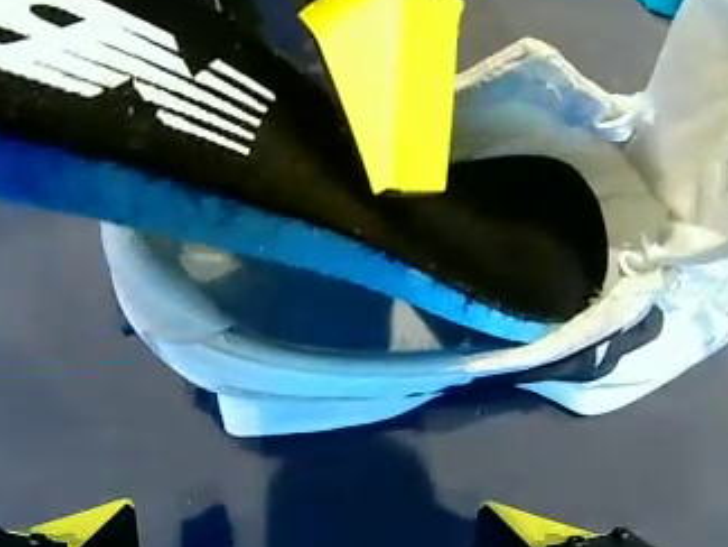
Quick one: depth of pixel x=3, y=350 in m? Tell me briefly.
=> Estimated at 0.191 meters.
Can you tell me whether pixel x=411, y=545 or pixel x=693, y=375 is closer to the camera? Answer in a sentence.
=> Pixel x=411, y=545 is nearer the lens.
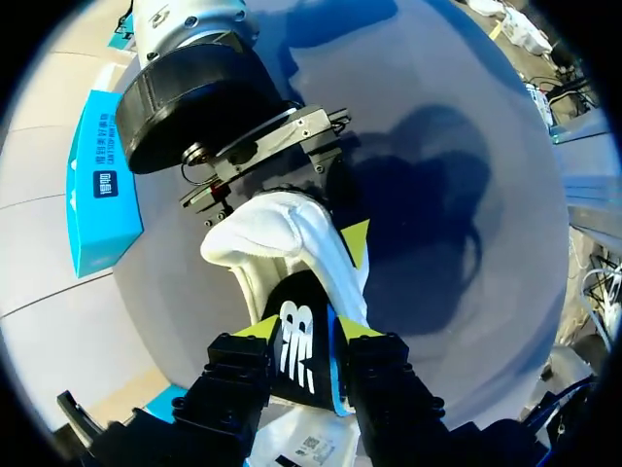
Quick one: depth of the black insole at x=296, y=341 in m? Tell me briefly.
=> Estimated at 0.110 meters.
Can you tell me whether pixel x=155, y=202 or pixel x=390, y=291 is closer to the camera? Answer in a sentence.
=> Pixel x=390, y=291 is nearer the lens.
